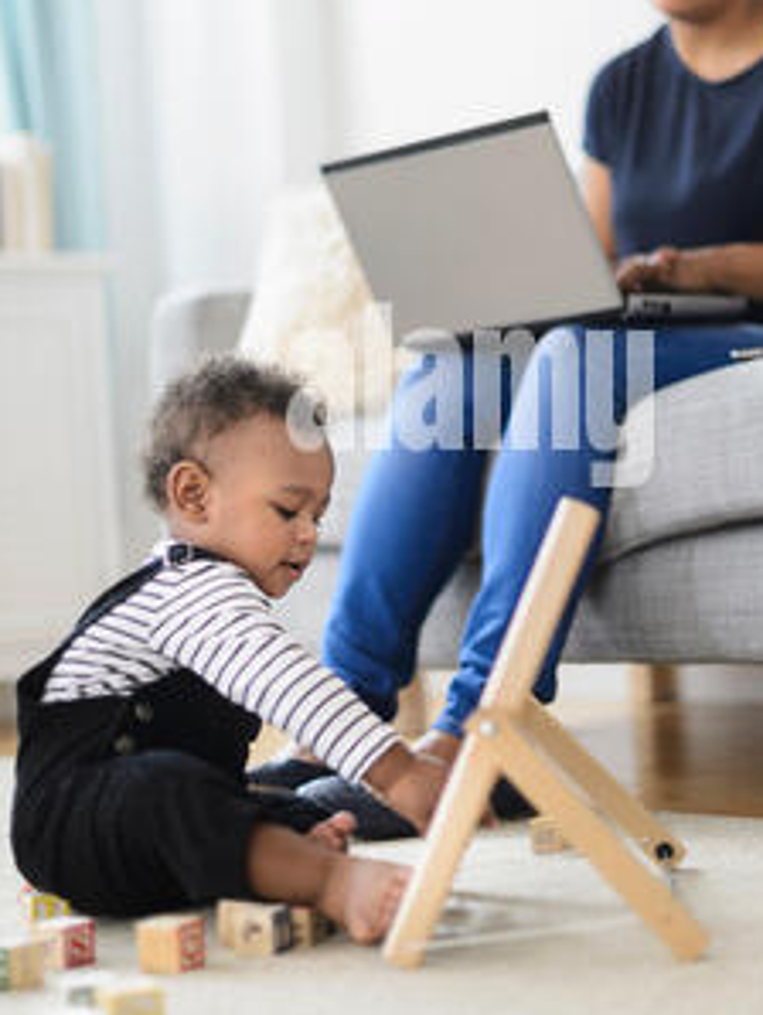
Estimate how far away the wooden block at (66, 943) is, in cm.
130.0
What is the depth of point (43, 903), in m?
1.446
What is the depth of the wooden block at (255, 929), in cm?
129.3
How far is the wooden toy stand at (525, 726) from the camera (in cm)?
119.6
